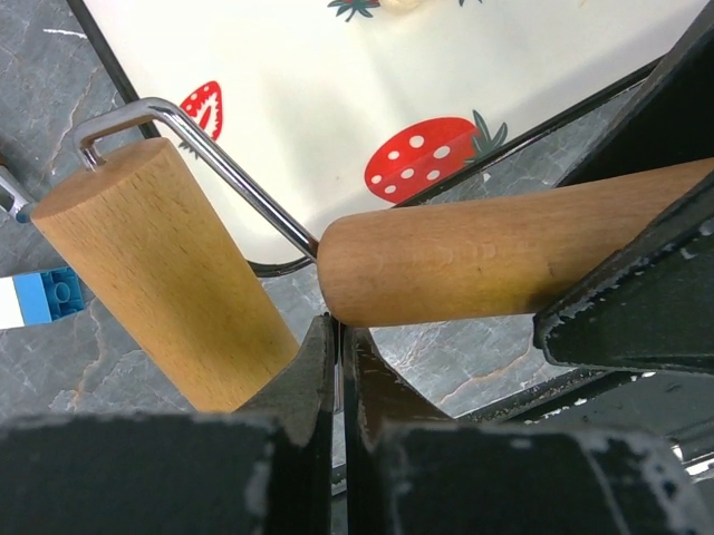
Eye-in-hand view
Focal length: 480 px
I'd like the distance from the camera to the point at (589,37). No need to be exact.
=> 25 centimetres
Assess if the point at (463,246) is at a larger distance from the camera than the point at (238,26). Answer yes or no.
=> no
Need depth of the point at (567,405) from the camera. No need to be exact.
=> 29 centimetres
